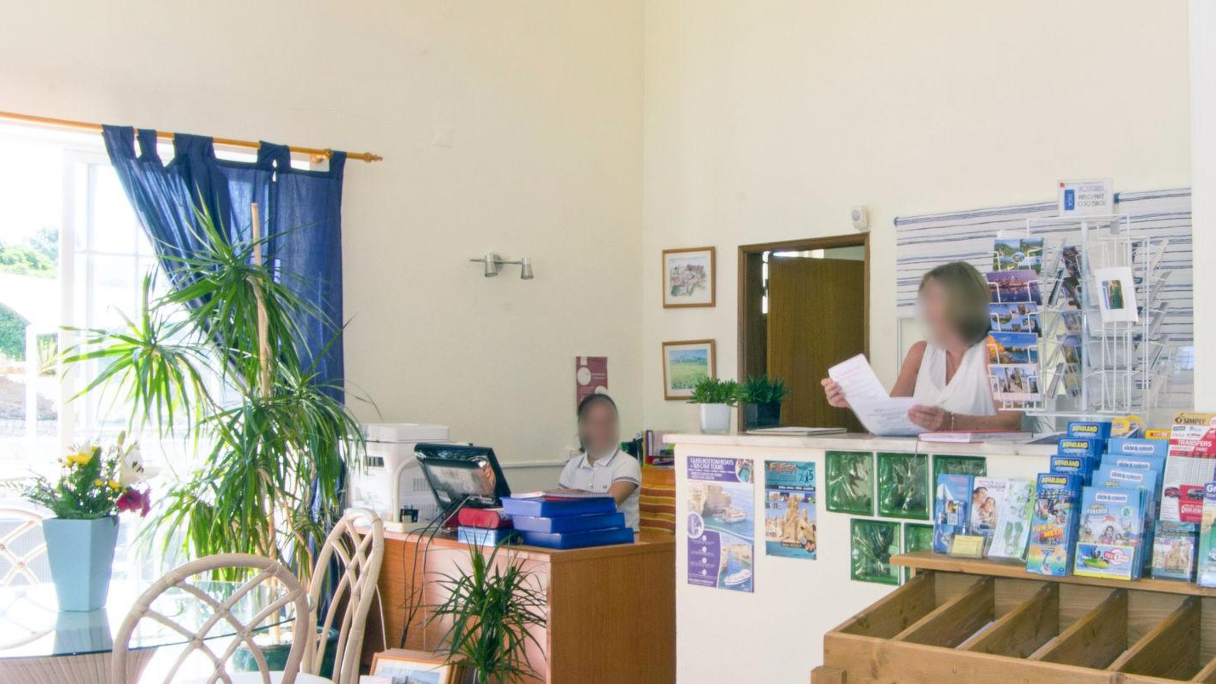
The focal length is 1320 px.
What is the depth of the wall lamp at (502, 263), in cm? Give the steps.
Edges: (472, 262), (531, 265)
True size ~ 29.6 cm
Apparent size = sqrt((531 - 472)**2 + (265 - 262)**2) = 59 px
Distance = focal length * true size / apparent size = 1320 * 29.6 / 59 = 662.2 cm
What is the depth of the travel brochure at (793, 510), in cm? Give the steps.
Edges: (791, 461), (791, 558)
True size ~ 30.6 cm
Apparent size = 558 - 461 = 97 px
Distance = focal length * true size / apparent size = 1320 * 30.6 / 97 = 416.4 cm
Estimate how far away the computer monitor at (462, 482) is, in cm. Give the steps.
Edges: (414, 446), (510, 493)
True size ~ 43.3 cm
Apparent size = sqrt((510 - 414)**2 + (493 - 446)**2) = 107 px
Distance = focal length * true size / apparent size = 1320 * 43.3 / 107 = 534.2 cm
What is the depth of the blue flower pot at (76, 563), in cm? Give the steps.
Edges: (80, 519), (80, 612)
True size ~ 25.4 cm
Apparent size = 612 - 519 = 93 px
Distance = focal length * true size / apparent size = 1320 * 25.4 / 93 = 360.5 cm
